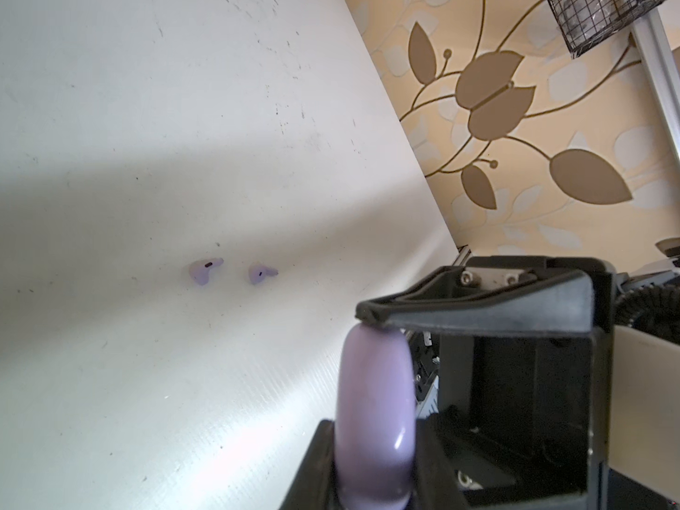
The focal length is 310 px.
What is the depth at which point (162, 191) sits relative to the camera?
0.965 ft

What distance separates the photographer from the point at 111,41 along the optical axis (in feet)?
0.999

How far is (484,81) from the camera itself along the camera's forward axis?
0.593m

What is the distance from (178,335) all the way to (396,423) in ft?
0.783

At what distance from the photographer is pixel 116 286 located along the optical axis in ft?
0.826

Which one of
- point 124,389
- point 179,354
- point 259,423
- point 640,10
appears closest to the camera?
point 124,389

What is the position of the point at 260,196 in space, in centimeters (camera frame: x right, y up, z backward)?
(-8.6, 6.1, -36.1)

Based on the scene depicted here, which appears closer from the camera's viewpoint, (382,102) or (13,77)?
(13,77)

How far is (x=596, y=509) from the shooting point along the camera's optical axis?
0.105 metres

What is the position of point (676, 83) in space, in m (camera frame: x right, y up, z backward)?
(0.508, 0.243, -0.419)

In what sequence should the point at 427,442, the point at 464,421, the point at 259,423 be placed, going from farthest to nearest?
the point at 259,423 → the point at 464,421 → the point at 427,442

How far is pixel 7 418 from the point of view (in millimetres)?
200

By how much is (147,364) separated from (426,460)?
24.2cm

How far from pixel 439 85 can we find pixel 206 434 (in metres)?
0.684

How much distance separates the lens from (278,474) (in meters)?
0.285

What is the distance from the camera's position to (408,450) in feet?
0.253

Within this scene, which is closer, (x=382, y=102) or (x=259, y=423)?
(x=259, y=423)

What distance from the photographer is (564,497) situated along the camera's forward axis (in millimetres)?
97

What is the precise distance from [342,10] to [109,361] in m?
0.667

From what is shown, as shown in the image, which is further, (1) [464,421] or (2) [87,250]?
(2) [87,250]

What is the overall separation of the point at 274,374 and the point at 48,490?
154mm

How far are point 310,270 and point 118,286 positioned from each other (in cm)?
18.0

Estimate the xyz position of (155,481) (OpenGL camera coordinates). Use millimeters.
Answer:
(-127, -149, -232)
